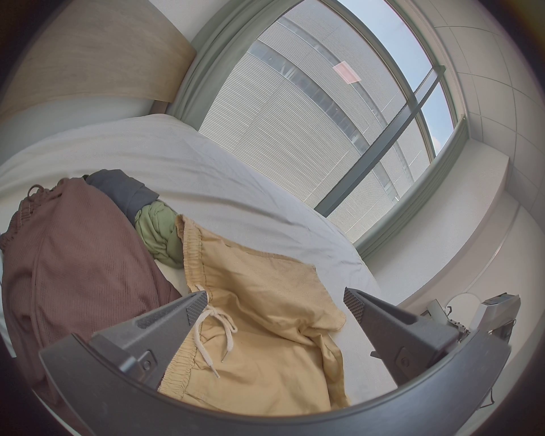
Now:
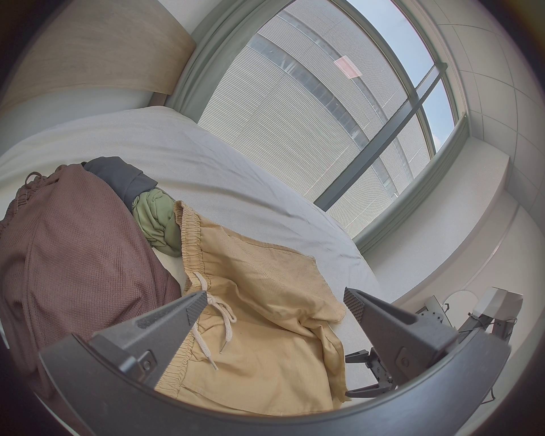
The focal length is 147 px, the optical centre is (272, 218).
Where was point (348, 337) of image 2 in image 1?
[347, 345]
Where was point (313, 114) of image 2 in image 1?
[313, 121]
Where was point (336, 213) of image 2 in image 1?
[337, 218]
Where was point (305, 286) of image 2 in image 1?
[305, 295]
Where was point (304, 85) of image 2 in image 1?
[303, 92]
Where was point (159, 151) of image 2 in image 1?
[160, 161]
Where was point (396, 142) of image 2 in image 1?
[396, 146]
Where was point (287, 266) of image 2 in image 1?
[287, 275]
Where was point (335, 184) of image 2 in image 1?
[336, 189]
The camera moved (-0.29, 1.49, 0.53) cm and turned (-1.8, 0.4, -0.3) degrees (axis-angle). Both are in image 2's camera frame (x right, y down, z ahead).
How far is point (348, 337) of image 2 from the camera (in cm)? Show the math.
In image 1: (347, 345)
Lens distortion: too large to triangulate
Estimated depth ≈ 31.9 cm
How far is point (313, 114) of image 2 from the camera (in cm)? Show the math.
In image 1: (313, 121)
Lens distortion: too large to triangulate
Estimated depth ≈ 102.1 cm
